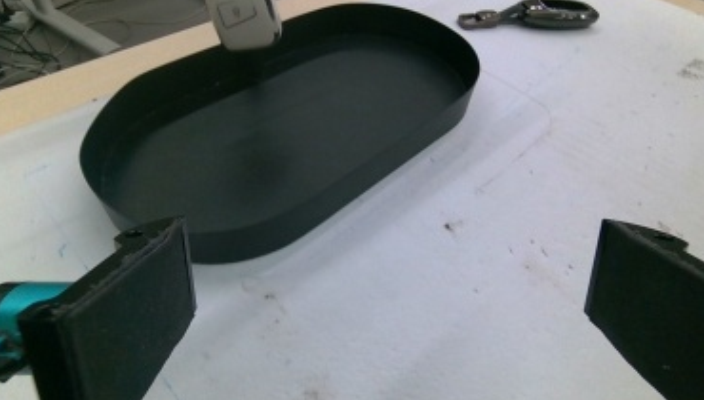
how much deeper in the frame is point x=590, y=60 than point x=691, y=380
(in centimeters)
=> 34.0cm.
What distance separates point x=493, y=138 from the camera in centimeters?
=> 31.4cm.
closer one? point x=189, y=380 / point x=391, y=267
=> Point x=189, y=380.
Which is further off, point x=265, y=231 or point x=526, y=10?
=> Point x=526, y=10.
